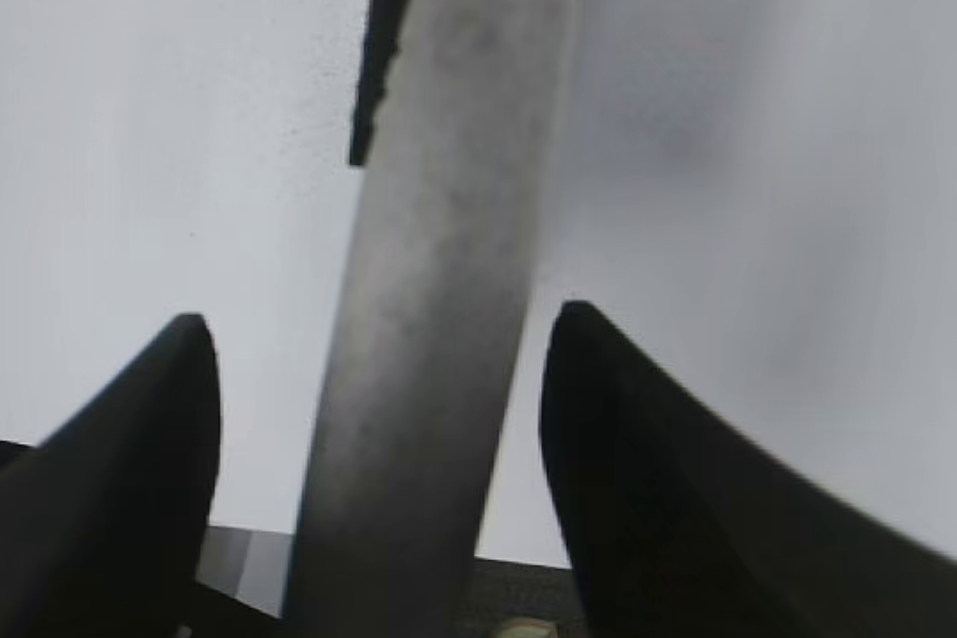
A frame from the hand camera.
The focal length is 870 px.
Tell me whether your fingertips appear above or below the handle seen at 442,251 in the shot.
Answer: In the shot, the fingertips are below the handle seen at 442,251.
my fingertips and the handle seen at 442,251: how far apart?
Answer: Around 52 millimetres, I'd say.
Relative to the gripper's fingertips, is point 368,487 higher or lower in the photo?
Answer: In the photo, point 368,487 appears lower than the gripper's fingertips.
